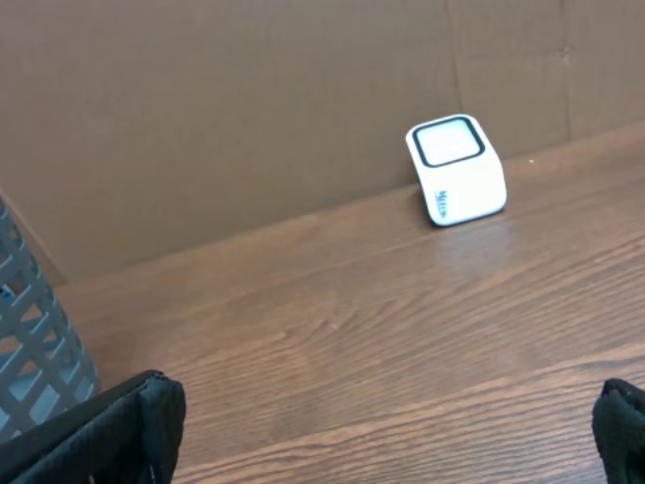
How much jaw opening does the scanner require?
(A) 88 millimetres
(B) 44 millimetres
=> (A) 88 millimetres
What is the distance between the camera and the scanner?
(A) 1224 millimetres
(B) 764 millimetres
(C) 476 millimetres
=> (C) 476 millimetres
